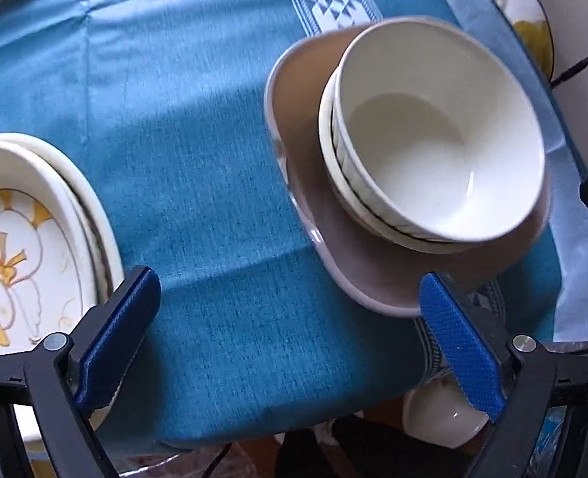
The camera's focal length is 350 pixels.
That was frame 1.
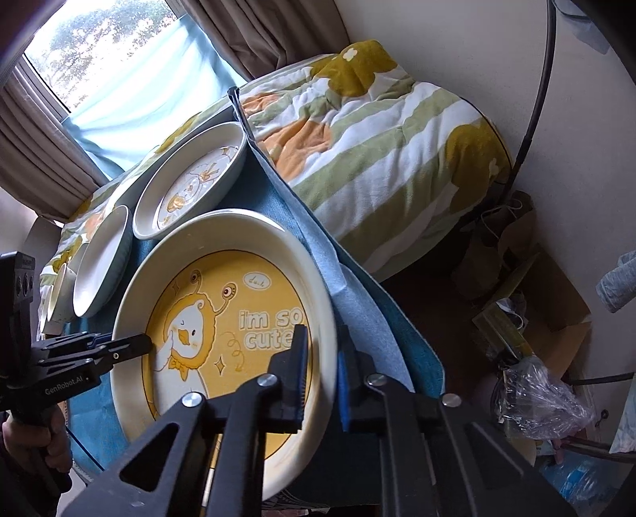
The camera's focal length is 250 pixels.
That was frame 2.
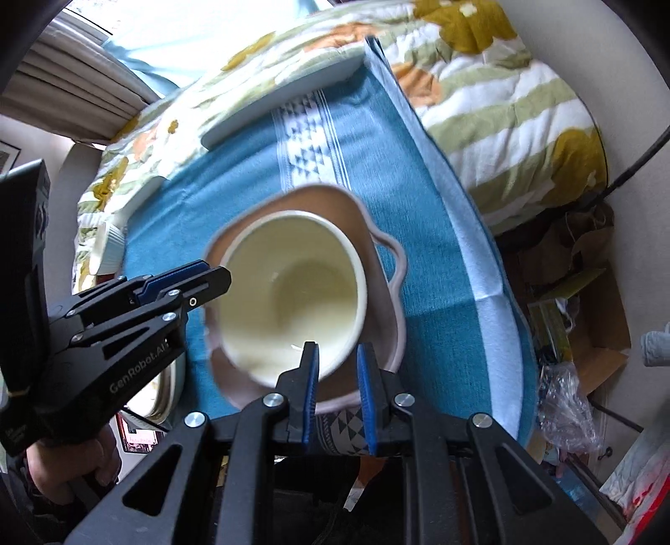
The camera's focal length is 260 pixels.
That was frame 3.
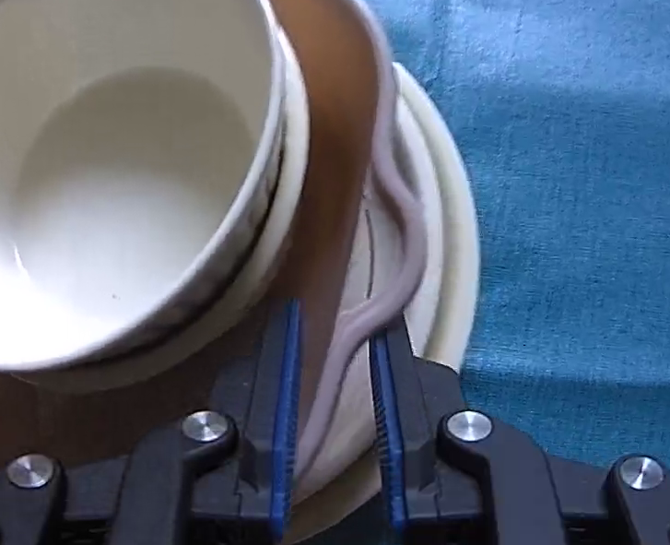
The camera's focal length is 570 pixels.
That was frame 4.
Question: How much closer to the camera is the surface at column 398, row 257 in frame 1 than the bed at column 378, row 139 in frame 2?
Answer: 11.6 inches

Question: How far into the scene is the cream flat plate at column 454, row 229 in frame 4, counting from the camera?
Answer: 6.2 inches

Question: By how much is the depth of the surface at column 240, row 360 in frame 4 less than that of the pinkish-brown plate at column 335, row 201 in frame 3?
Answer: 1.9 inches

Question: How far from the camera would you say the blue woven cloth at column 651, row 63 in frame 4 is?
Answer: 7.6 inches

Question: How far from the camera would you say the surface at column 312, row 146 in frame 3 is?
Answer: 9.8 inches

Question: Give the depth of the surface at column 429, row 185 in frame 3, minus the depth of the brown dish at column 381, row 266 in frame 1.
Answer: 1.9 inches

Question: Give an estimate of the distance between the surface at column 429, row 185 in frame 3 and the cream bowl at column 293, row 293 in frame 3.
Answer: 5.7 inches

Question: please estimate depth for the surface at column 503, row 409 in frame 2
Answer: 14.6 inches

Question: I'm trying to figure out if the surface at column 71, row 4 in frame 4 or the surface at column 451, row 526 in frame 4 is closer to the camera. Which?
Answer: the surface at column 451, row 526 in frame 4

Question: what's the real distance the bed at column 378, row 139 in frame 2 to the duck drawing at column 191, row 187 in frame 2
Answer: 15.0 inches

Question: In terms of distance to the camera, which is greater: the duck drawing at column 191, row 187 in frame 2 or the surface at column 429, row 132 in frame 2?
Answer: the surface at column 429, row 132 in frame 2

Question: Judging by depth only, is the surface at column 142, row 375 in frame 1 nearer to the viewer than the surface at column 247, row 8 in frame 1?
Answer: yes

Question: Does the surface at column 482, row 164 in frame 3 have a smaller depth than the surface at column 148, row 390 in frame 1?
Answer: no

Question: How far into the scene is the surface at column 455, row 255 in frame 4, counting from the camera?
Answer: 6.2 inches

